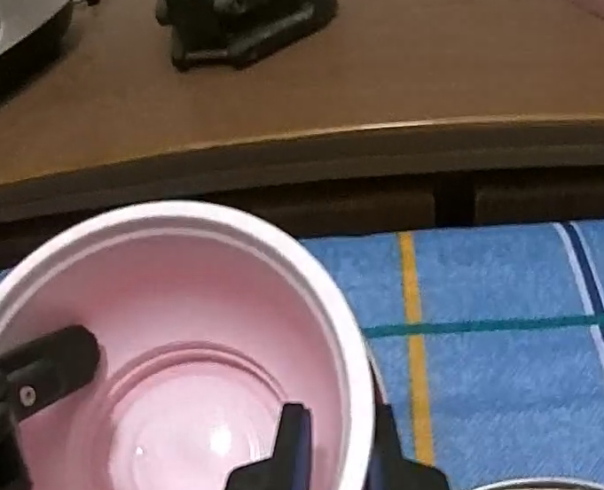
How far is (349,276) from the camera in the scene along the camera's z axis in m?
0.24

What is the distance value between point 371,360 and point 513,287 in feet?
0.41

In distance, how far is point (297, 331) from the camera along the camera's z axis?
0.474 ft

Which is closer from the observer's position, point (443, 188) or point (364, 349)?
point (364, 349)

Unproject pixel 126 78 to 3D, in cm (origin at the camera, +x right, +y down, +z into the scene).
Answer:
(-11.8, -11.2, 34.0)

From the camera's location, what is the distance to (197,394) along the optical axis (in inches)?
6.62

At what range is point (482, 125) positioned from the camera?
0.24 meters

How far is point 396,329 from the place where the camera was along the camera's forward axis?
21.9 cm

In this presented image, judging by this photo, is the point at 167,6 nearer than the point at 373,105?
No

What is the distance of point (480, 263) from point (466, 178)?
2.08 inches

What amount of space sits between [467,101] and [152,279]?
174 millimetres

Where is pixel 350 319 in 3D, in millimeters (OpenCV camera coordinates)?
(11, 17, 120)

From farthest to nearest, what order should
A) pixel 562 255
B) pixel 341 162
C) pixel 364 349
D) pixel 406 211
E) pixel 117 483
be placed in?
pixel 406 211 → pixel 341 162 → pixel 562 255 → pixel 117 483 → pixel 364 349

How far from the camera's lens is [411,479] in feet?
0.30

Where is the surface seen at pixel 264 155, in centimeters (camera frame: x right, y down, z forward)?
(-1.8, -4.3, 25.9)

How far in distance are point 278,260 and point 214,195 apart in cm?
15.5

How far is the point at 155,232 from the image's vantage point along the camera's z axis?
14.9cm

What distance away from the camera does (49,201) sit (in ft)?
0.94

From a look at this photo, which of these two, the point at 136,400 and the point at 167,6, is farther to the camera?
the point at 167,6

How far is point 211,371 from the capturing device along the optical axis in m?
0.17

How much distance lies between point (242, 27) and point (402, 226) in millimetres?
149

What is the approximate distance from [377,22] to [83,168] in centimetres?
20.3

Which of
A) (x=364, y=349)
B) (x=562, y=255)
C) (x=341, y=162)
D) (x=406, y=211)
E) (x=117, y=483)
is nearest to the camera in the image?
(x=364, y=349)
